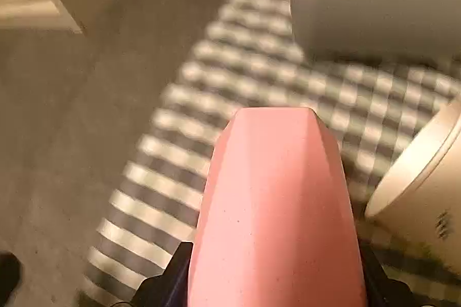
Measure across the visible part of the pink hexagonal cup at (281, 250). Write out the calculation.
Real size ≈ 5.1 cm
Opposite edges: (193, 250), (358, 250)
Size in pixels = 358 - 193 = 165 px
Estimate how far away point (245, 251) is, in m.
0.09
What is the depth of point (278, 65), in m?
0.19
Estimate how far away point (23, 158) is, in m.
0.74
